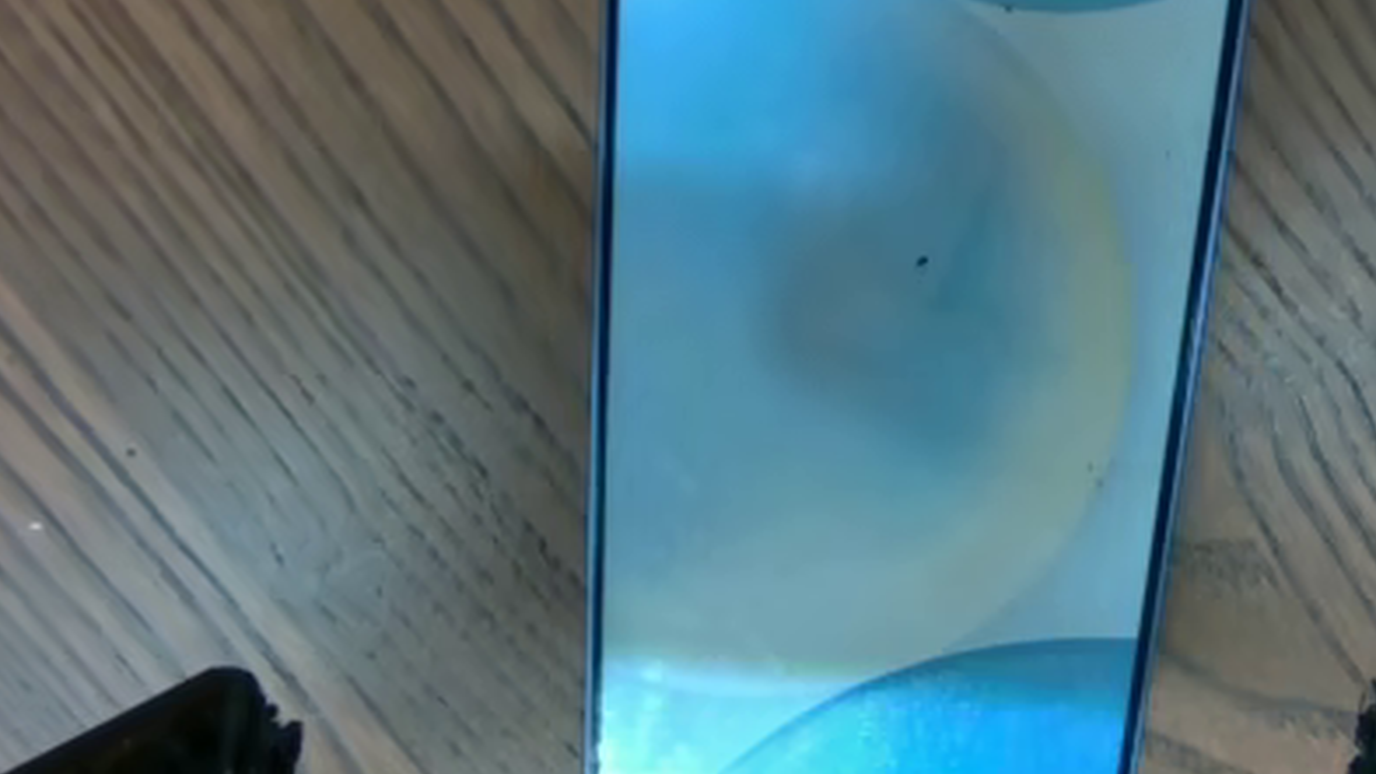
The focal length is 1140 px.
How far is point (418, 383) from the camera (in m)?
0.159
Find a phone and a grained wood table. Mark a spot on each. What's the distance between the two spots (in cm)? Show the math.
Phone: pixel (901, 334), depth ≈ 14.3 cm
Grained wood table: pixel (131, 229), depth ≈ 15.8 cm
Gap across the image ≈ 10.8 cm
Depth gap = 15.8 − 14.3 = 1.5 cm
Distance = √(gap across the image² + depth gap²) = √(10.8² + 1.5²) = 10.9 cm
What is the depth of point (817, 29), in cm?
13.6
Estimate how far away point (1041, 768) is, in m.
0.154
